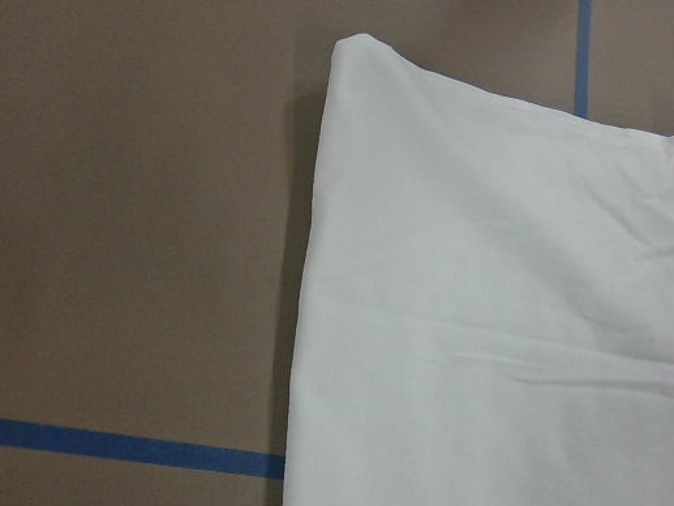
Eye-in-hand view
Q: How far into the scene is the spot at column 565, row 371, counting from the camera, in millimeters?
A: 331 mm
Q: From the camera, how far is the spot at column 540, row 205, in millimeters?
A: 347 mm
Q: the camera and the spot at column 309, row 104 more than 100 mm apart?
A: yes
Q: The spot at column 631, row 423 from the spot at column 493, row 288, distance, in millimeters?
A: 112 mm
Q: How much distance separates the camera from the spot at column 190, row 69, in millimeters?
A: 299 mm
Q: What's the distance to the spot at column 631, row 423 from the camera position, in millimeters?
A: 337 mm
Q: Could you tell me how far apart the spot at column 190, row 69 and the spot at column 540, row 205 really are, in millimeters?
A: 205 mm
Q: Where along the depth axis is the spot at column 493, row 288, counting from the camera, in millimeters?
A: 326 mm
